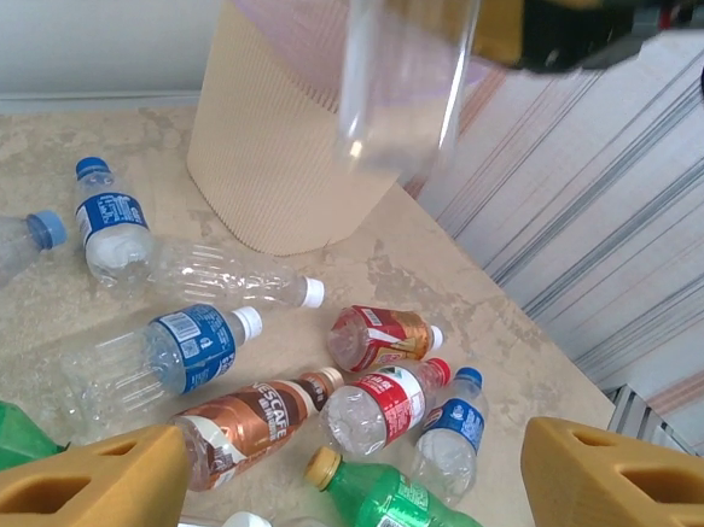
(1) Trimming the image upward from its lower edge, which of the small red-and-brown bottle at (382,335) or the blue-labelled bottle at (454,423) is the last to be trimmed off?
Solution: the small red-and-brown bottle
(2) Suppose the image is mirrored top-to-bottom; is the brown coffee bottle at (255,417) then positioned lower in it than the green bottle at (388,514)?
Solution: yes
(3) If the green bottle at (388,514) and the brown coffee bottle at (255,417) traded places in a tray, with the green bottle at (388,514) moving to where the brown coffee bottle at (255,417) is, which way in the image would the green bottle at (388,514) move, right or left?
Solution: left
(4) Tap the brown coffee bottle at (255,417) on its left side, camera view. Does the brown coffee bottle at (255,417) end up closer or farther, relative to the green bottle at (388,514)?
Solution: closer
